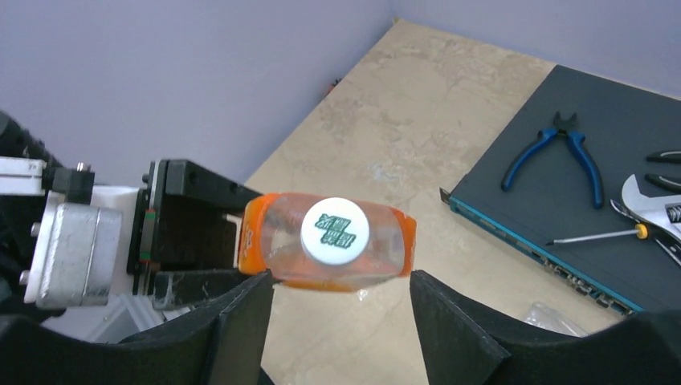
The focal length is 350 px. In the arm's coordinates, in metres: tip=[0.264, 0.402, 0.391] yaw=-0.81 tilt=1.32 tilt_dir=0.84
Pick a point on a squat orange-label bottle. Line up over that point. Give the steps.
Squat orange-label bottle: pixel (334, 244)
Spot straight below the gripper: (434, 374)
Offset right in the picture ≈ -0.001 m
Offset up in the picture ≈ 0.016 m
Picture right, in the arm's axes = (cos(yaw), sin(yaw)) = (cos(-0.81), sin(-0.81)) = (0.689, -0.724)
Picture up, in the arm's axes = (-sin(yaw), cos(yaw)) = (0.724, 0.689)
Move = offset right × picture right + offset up × picture up = -0.001 × (0.689, -0.724) + 0.016 × (0.724, 0.689) = (0.011, 0.012) m
New position = tip + move = (0.264, 0.402) + (0.011, 0.012) = (0.275, 0.414) m
Distance to move = √(0.011² + 0.012²) = 0.016 m
Lined up to begin with (within 0.02 m)? 0.016 < 0.02, so yes
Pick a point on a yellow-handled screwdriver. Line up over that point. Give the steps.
Yellow-handled screwdriver: pixel (639, 232)
Spot straight below the gripper: (434, 374)
Offset right in the picture ≈ 0.260 m
Offset up in the picture ≈ 0.127 m
Picture right, in the arm's axes = (cos(yaw), sin(yaw)) = (cos(-0.81), sin(-0.81)) = (0.689, -0.724)
Picture up, in the arm's axes = (-sin(yaw), cos(yaw)) = (0.724, 0.689)
Move = offset right × picture right + offset up × picture up = 0.260 × (0.689, -0.724) + 0.127 × (0.724, 0.689) = (0.271, -0.101) m
New position = tip + move = (0.264, 0.402) + (0.271, -0.101) = (0.535, 0.301) m
Distance to move = √(0.271² + (-0.101)²) = 0.289 m
Lined up to begin with (within 0.02 m)? 0.289 ≥ 0.02, so no
